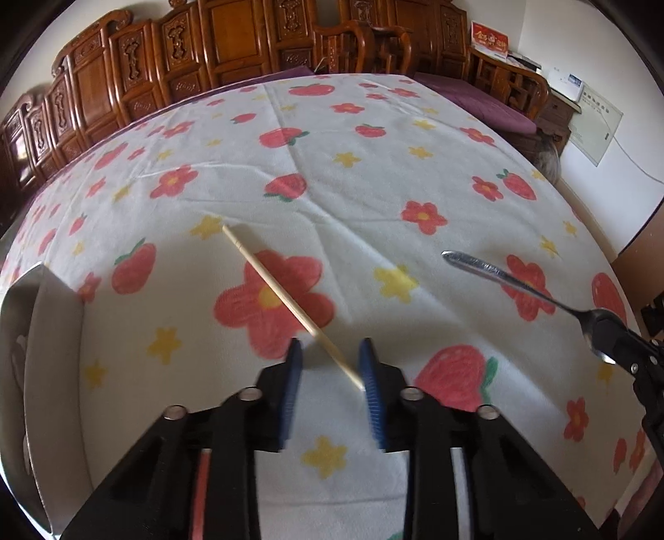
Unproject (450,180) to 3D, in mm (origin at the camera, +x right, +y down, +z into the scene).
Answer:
(110, -95, 205)

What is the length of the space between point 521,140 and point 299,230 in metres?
1.025

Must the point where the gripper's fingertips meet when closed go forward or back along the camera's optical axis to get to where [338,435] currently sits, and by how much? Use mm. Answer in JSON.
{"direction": "back", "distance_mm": 23}

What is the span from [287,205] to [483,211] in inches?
6.42

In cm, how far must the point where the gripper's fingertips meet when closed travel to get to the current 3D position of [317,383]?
2.0

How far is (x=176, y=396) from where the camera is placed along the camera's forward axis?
113mm

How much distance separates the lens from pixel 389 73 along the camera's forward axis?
56.4cm

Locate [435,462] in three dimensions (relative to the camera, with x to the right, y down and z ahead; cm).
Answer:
(2.6, 4.5, 4.9)

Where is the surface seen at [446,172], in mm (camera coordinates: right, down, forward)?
(110, -106, 212)

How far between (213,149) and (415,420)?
0.302 meters

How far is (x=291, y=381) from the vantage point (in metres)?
0.091

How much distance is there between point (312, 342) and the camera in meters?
0.131

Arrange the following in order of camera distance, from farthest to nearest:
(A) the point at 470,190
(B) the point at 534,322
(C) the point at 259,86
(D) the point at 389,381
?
(C) the point at 259,86, (A) the point at 470,190, (B) the point at 534,322, (D) the point at 389,381

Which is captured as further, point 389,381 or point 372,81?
point 372,81

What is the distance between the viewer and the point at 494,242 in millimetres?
168

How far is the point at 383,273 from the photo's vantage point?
6.02 inches

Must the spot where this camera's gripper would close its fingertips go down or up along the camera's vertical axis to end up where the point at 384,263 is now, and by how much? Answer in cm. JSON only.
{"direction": "up", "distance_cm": 4.7}

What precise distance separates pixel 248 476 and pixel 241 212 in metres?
0.175

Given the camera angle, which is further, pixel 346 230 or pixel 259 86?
pixel 259 86

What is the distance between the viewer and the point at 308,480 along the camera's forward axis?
0.095 m

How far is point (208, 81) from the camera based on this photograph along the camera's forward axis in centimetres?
71.9

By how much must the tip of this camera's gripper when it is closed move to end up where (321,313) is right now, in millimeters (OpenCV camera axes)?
(-5, -18, 9)

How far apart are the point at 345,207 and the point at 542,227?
0.638 feet

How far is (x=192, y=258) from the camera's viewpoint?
0.160 meters

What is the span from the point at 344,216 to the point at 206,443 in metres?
0.159

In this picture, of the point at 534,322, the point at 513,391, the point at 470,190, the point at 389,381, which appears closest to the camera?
the point at 389,381
